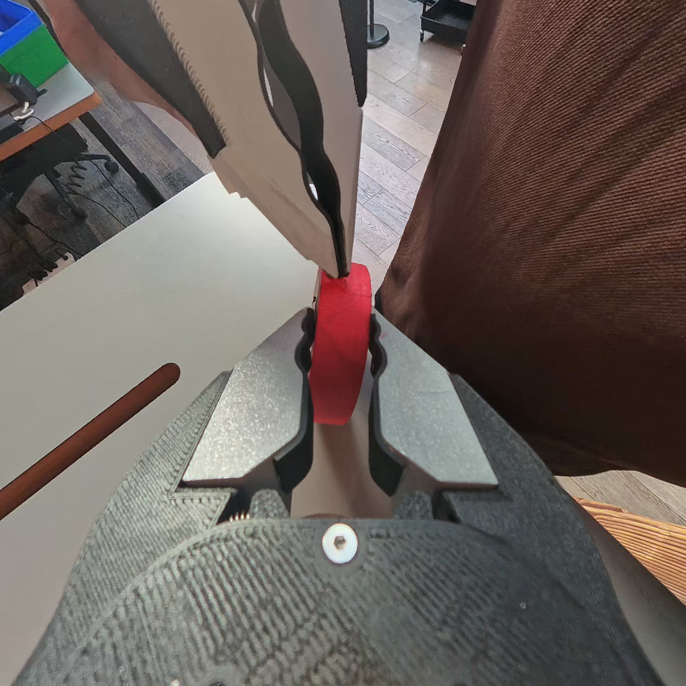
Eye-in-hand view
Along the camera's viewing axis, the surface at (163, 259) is 274 millimeters out.
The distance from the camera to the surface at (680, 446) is 138 millimeters.
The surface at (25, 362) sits 249 millimeters from the camera.
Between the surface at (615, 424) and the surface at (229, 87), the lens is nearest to the surface at (229, 87).
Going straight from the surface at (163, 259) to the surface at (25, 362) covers 144 millimeters.
